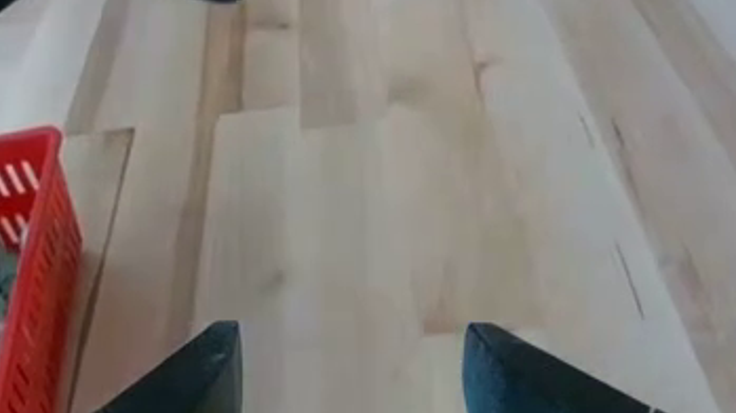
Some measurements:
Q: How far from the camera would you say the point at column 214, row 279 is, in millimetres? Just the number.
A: 276
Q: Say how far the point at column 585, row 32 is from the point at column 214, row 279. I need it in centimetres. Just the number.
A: 22.6
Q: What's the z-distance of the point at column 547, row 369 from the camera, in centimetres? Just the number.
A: 8.9
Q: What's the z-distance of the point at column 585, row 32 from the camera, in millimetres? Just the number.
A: 362
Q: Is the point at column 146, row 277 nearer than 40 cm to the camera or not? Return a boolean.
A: True
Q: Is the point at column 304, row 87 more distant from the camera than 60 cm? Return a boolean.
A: False
